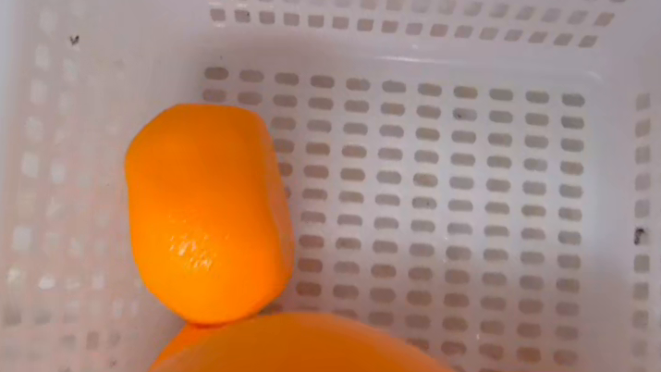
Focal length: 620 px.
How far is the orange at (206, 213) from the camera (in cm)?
21.6
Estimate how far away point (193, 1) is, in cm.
26.0
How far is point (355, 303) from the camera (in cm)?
27.7
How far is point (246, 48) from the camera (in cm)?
29.0
